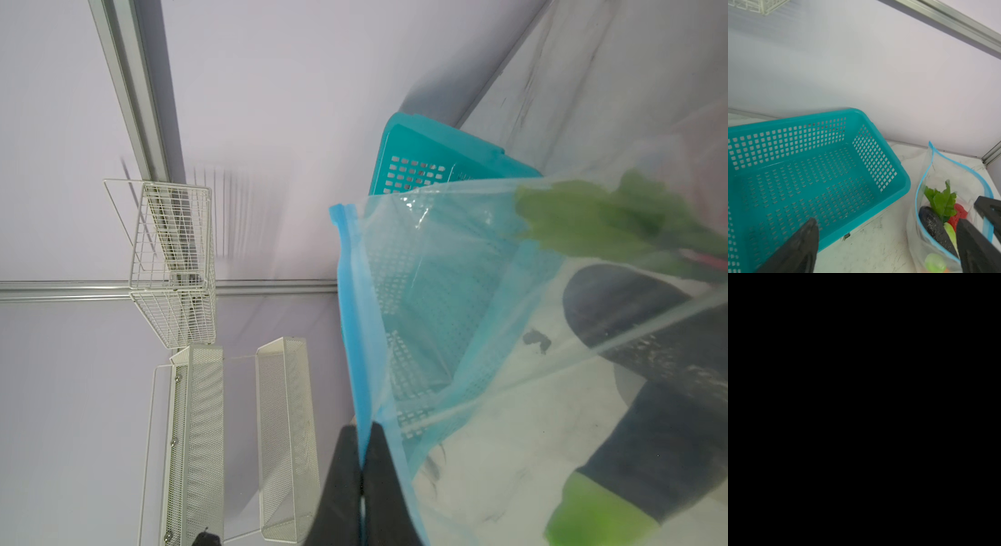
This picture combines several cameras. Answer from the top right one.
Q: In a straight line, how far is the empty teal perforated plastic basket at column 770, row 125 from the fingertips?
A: 14.3 in
